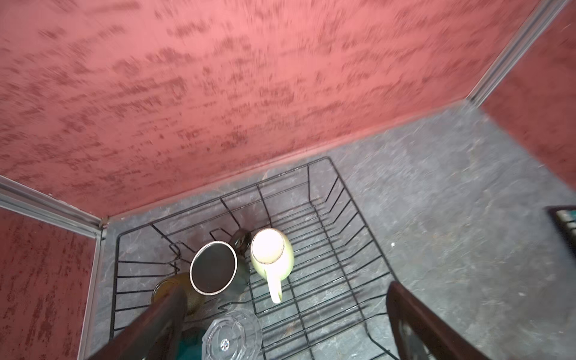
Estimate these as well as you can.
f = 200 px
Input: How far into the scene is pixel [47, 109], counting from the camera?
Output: about 12.3 inches
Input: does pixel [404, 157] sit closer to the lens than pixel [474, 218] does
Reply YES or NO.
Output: NO
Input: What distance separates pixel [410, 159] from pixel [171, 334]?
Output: about 24.3 inches
